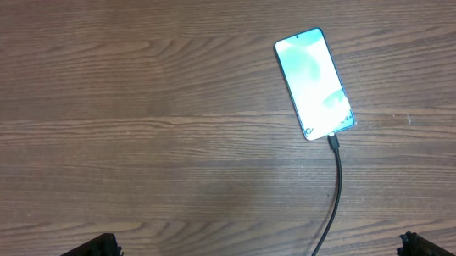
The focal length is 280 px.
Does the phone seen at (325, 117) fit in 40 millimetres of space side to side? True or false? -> false
